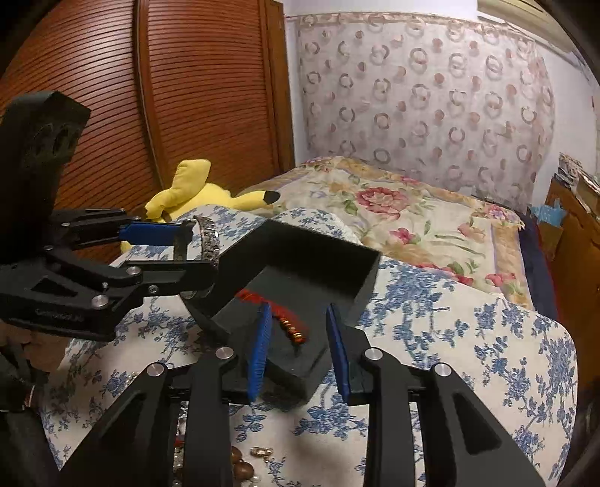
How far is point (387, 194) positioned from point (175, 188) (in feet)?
3.032

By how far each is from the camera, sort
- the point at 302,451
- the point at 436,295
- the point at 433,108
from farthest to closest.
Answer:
the point at 433,108 → the point at 436,295 → the point at 302,451

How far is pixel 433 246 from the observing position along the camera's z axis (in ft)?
2.349

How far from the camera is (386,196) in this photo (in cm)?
103.6

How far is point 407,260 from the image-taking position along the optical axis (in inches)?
25.83

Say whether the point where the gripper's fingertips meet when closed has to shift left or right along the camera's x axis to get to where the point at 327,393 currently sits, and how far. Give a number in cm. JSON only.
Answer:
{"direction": "right", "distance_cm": 2.1}

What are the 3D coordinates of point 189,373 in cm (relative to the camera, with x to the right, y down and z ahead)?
(-3.9, 4.3, 6.8)

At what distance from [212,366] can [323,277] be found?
0.180 meters

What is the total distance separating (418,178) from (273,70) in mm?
1449

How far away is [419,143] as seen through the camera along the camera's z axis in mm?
1563

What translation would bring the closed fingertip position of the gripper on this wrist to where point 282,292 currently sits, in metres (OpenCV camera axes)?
(-0.019, 0.005, 0.112)

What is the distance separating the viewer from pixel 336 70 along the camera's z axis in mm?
1533

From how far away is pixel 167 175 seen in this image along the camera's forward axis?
30.43 inches

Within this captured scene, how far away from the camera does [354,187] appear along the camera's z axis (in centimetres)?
112.6

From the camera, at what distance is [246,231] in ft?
1.129

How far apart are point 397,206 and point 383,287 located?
84.1cm

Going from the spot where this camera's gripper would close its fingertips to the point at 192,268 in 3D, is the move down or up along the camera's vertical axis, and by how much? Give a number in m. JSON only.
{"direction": "up", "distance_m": 0.028}

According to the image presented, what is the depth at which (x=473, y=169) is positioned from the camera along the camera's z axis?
1.394m

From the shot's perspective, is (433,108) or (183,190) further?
(433,108)

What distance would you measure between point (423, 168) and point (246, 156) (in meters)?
1.455

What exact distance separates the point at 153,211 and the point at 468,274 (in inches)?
37.83

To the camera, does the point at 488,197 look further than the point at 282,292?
Yes

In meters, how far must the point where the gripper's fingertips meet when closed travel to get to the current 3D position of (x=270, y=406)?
0.087

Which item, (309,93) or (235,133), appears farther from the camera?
(309,93)

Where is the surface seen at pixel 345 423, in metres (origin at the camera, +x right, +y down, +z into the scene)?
(0.034, 0.125, 0.133)

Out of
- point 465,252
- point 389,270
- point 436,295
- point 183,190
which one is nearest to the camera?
point 436,295

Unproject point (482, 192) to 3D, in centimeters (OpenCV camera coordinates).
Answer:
(152.8, -50.6, 143.3)
